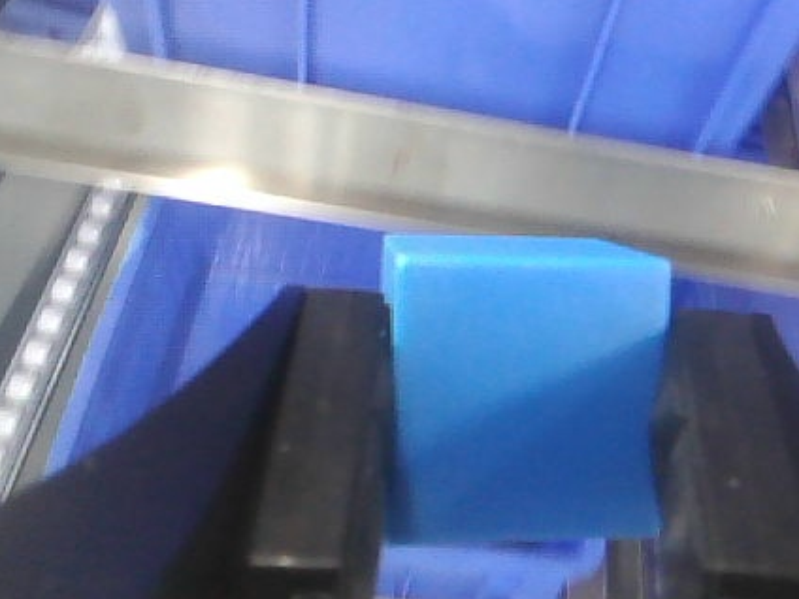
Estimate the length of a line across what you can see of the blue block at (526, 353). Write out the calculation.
Actual size: about 3.8 cm
Edge pixels: (526, 238), (526, 541)
Apparent size = 541 - 238 = 303 px
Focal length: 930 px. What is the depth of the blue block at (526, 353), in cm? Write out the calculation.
Depth = focal length * actual size / apparent size = 930 * 3.8 / 303 = 11.7 cm
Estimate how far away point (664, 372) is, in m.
0.11
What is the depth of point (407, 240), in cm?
11.7
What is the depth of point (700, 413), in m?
0.10
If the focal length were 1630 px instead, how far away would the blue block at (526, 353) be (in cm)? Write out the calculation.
Depth = focal length * actual size / apparent size = 1630 * 3.8 / 303 = 20.4 cm
